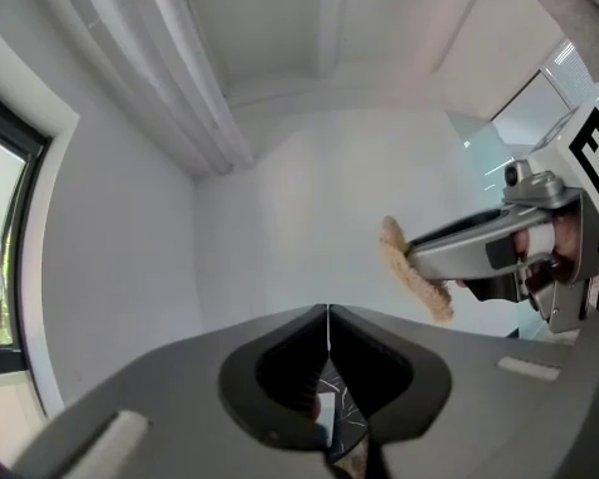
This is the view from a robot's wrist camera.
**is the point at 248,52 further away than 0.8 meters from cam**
yes

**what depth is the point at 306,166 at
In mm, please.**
1409 millimeters

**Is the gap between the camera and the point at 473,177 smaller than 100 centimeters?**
no

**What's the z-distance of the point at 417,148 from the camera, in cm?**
137.5 centimeters

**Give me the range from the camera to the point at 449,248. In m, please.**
0.093 meters

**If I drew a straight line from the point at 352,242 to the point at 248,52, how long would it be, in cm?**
220.1 centimeters

